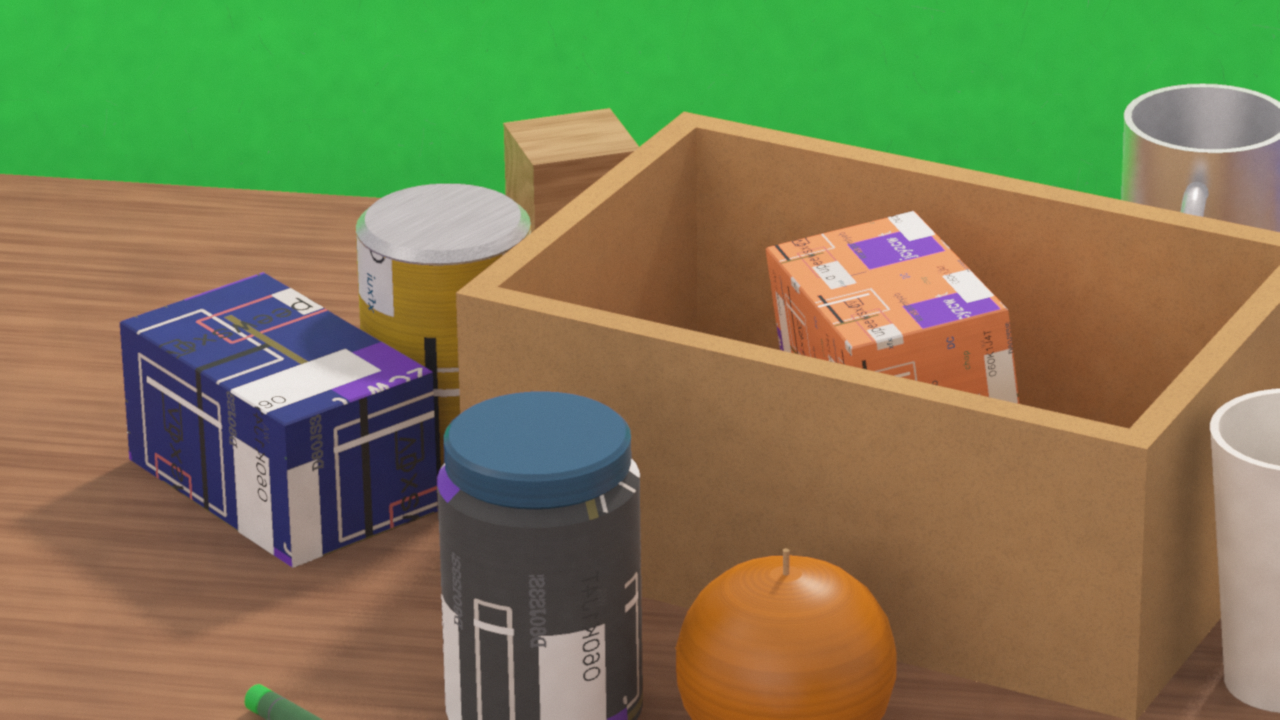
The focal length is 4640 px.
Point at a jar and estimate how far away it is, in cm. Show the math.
Pixel: (540, 561)
Opposite edges: (440, 557), (640, 554)
Span in pixels = sqrt((640 - 440)^2 + (557 - 554)^2) = 200 px
Actual span: about 7.6 cm
Distance from the camera = focal length * actual span / span in pixels = 4640 * 7.6 / 200 = 176.3 cm
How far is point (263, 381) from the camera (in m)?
1.92
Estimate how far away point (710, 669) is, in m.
1.74
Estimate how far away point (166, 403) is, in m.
1.96
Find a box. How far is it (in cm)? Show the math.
Pixel: (280, 418)
Opposite edges: (218, 518), (337, 316)
Span in pixels = sqrt((337 - 218)^2 + (518 - 316)^2) = 234 px
Actual span: about 10.0 cm
Distance from the camera = focal length * actual span / span in pixels = 4640 * 10.0 / 234 = 198.3 cm
